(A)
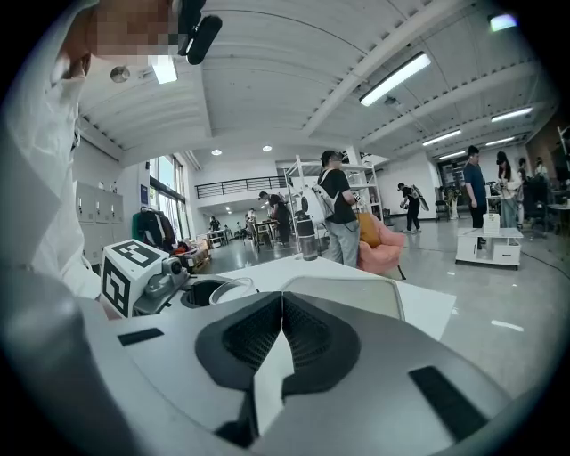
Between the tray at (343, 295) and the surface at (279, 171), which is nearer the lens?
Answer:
the tray at (343, 295)
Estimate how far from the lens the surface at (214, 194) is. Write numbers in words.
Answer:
five hundred seventeen centimetres
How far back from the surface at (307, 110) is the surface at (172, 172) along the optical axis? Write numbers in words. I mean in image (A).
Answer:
two hundred fifty-five centimetres
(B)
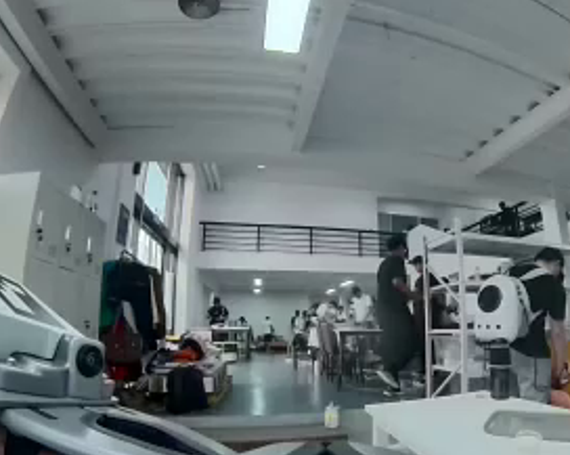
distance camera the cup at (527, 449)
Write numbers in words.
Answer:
forty-two centimetres
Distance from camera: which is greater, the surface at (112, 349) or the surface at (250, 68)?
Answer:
the surface at (112, 349)
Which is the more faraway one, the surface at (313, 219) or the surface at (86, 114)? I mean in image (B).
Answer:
the surface at (313, 219)
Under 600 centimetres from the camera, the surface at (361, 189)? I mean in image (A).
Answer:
yes
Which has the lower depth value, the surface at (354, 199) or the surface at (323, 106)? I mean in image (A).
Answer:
the surface at (354, 199)
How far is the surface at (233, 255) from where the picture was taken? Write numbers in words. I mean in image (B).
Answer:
five hundred eighty-one centimetres
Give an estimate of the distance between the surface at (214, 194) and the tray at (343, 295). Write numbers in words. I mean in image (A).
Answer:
five hundred ninety-one centimetres
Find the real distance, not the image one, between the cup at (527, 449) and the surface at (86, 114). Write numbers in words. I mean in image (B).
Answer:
three hundred forty-seven centimetres
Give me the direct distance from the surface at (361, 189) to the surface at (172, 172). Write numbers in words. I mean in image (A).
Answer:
seven hundred six centimetres
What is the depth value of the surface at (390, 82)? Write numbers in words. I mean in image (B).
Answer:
two hundred forty centimetres
